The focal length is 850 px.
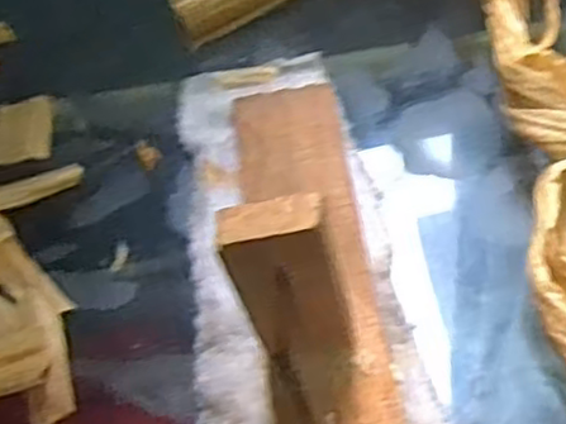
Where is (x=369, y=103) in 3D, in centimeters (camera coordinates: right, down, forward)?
(5.3, -6.7, 52.5)

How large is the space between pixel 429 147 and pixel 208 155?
0.424ft

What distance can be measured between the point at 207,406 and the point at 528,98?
23.1 cm

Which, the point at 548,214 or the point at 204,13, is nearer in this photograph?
the point at 548,214

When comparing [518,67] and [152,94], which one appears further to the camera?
[152,94]

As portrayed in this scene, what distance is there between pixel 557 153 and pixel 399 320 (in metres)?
0.123

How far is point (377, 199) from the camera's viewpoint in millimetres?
476

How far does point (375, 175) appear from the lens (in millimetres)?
490

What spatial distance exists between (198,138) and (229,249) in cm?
18.9

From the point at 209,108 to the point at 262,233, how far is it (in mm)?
209

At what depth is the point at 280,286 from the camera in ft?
1.156

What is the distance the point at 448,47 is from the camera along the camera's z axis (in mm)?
548

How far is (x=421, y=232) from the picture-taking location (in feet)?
1.544

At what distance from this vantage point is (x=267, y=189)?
0.465 metres

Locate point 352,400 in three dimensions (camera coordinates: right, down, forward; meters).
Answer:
(0.032, 0.087, 0.390)

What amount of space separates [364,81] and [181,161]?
0.408ft

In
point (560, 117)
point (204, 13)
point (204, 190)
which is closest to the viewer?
point (560, 117)

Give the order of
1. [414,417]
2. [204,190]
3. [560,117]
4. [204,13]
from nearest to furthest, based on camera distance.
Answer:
[414,417] < [560,117] < [204,190] < [204,13]

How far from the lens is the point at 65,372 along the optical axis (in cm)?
44.0

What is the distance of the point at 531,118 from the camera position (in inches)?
17.54

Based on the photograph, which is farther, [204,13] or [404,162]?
[204,13]

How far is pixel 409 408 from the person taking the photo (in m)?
0.398

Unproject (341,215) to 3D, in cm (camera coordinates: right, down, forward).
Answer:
(3.1, 0.2, 45.5)
